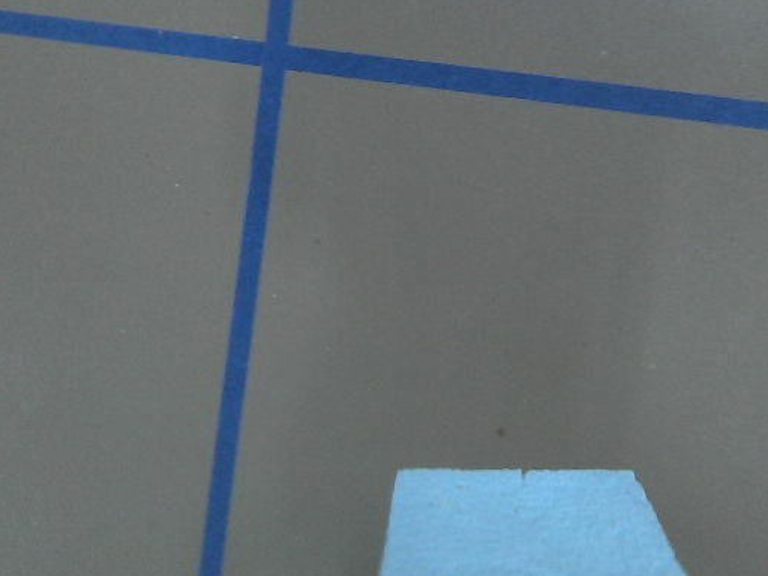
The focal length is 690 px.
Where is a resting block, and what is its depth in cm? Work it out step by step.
Position in the image: (474, 537)
Endpoints: (387, 537), (665, 537)
Size in pixels = 665 - 387 = 278 px
Actual size: about 5.2 cm
Depth = focal length * actual size / size in pixels = 690 * 5.2 / 278 = 12.9 cm
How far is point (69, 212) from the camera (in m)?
0.299
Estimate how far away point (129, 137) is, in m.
0.294
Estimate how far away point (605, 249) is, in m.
0.267
